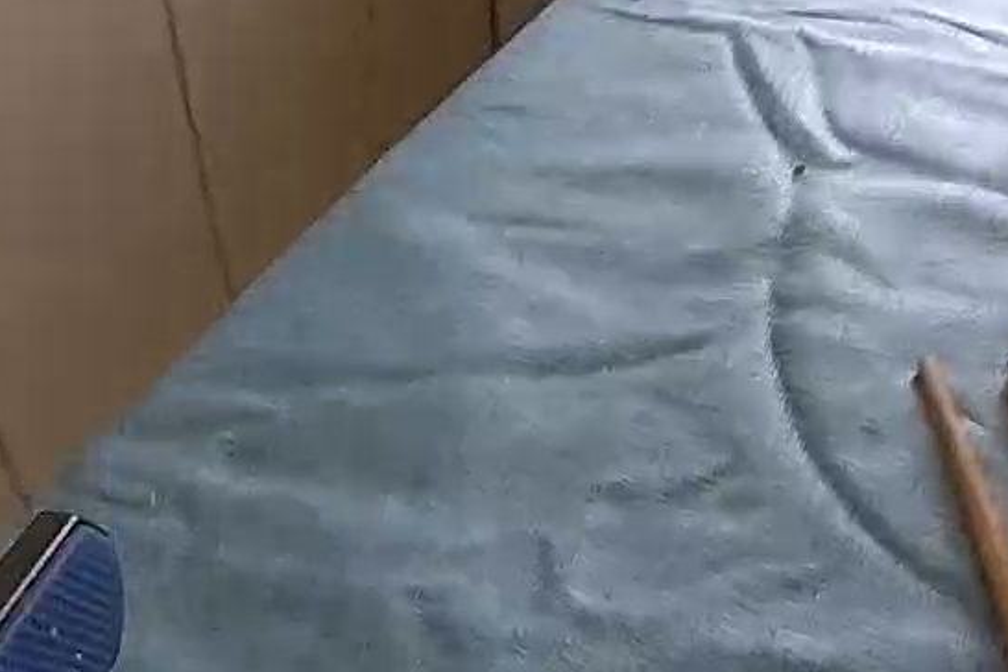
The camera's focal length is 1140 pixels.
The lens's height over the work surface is 20.6 centimeters.
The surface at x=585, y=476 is 0.0 centimeters above the work surface.
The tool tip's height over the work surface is 10.6 centimeters.
